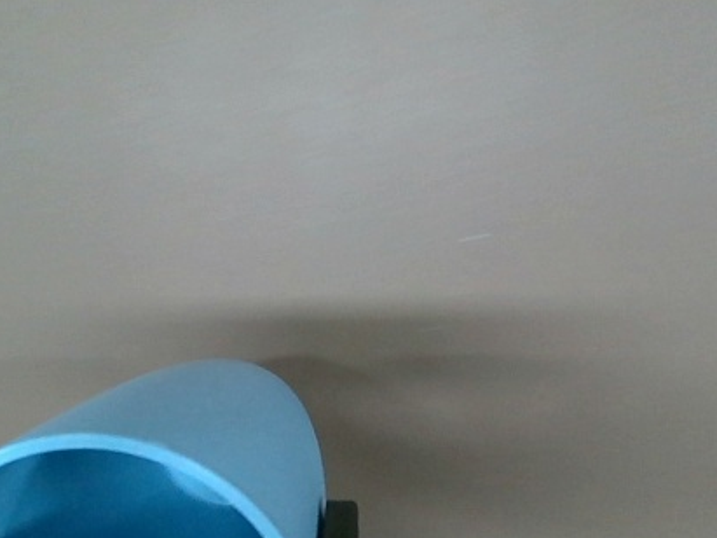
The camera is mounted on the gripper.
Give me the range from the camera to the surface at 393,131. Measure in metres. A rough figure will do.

0.23 m

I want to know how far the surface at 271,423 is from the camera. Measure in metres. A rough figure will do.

0.16 m

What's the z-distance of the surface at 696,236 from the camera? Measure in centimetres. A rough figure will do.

23 cm

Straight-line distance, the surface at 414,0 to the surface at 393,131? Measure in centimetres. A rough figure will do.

4 cm

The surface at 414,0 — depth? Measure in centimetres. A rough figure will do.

22 cm

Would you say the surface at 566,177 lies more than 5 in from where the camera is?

yes

